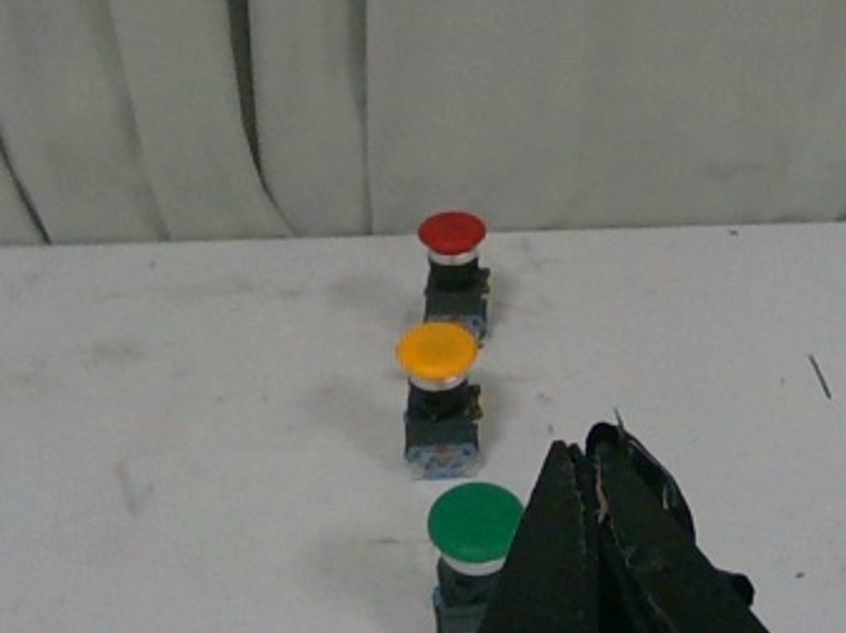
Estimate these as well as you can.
> Looking at the picture, what's the actual width of the yellow cap?
about 3.7 centimetres
> Given the yellow cap and the green button near 474,519, return the one farther from the camera.
the yellow cap
